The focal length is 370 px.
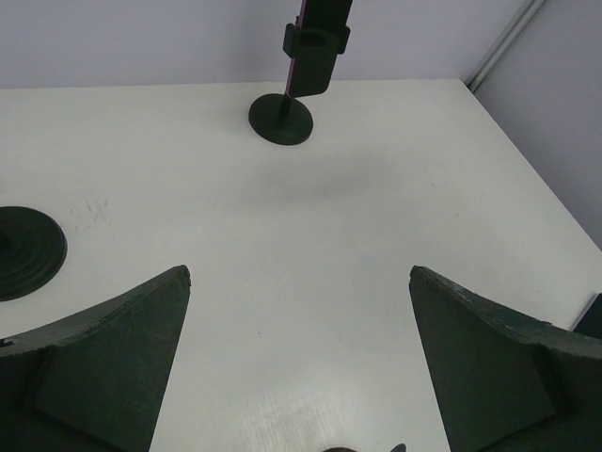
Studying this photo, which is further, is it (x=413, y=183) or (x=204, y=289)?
(x=413, y=183)

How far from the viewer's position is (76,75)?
540 millimetres

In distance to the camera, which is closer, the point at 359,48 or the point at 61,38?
the point at 61,38

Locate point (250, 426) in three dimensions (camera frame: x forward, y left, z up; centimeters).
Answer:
(38.2, 5.5, -20.2)

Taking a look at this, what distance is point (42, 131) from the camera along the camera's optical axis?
19.56 inches

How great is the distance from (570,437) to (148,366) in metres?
0.104

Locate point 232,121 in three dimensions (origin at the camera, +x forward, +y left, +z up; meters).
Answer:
(0.605, 0.116, 0.180)

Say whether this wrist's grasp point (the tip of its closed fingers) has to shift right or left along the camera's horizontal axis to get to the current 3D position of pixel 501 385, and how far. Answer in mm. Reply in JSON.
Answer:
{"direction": "right", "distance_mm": 46}

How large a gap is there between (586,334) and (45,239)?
763 millimetres

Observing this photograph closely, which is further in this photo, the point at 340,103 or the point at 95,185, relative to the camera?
the point at 340,103

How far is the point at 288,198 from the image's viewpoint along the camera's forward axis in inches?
21.80

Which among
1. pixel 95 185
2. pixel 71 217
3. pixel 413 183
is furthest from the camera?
pixel 413 183

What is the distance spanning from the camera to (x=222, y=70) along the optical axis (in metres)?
0.629

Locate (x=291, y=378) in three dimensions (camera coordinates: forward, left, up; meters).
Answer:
(0.419, 0.014, -0.166)

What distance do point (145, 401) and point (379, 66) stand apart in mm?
794

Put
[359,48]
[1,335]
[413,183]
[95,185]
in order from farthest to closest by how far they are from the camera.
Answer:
[359,48], [413,183], [95,185], [1,335]

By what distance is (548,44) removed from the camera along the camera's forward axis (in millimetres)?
757

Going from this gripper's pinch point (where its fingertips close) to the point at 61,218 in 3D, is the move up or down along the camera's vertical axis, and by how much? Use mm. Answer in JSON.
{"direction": "up", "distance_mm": 33}

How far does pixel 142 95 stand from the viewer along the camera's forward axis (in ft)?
1.906

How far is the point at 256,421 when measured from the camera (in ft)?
1.267

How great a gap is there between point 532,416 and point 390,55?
31.41 inches

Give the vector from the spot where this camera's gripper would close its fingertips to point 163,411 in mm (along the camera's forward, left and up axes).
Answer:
(218, 139, -163)

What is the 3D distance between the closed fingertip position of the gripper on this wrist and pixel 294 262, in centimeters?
35.1

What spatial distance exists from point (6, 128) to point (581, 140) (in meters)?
0.994

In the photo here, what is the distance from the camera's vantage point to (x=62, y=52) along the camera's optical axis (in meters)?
0.507

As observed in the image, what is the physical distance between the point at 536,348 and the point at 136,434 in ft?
0.339

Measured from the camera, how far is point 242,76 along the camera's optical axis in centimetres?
65.6
